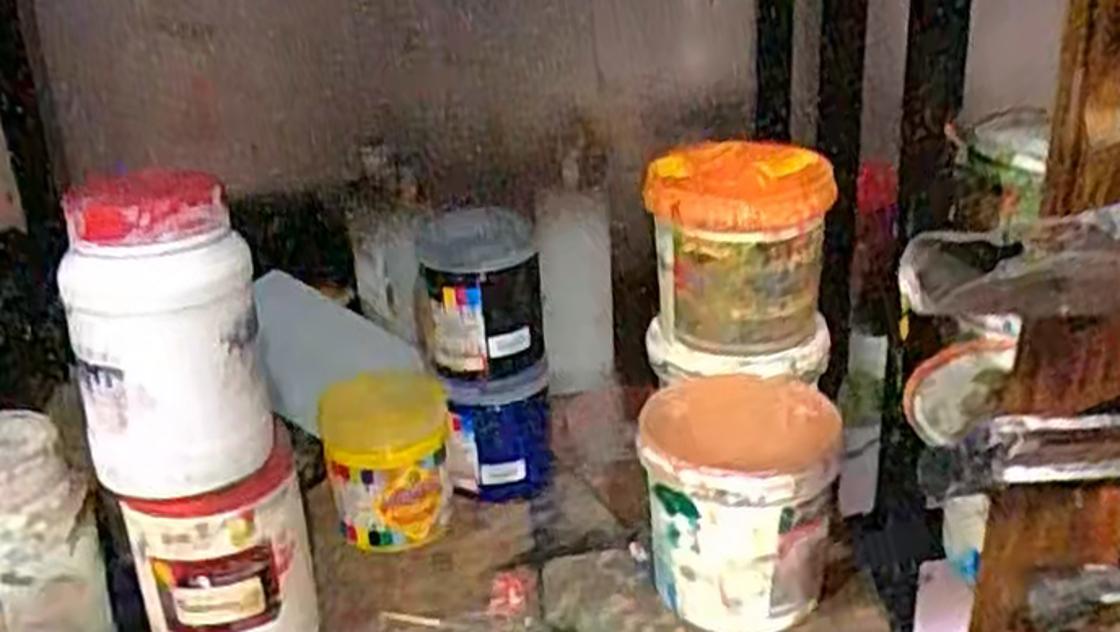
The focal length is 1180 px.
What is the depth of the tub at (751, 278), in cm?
84.3
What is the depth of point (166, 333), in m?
0.615
